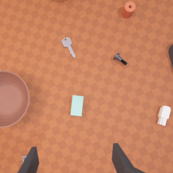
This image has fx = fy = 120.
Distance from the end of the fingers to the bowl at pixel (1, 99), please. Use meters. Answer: Estimated at 0.239 m.
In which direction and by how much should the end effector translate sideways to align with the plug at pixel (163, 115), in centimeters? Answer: Just about 18.5 cm to the right.
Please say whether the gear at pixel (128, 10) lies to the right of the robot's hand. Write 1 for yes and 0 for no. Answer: 1
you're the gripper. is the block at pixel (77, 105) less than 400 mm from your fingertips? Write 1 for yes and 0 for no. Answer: 1
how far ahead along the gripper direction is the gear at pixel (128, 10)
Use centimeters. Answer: Close to 22.9 cm.
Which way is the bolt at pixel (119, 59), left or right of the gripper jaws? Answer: Hmm, right.
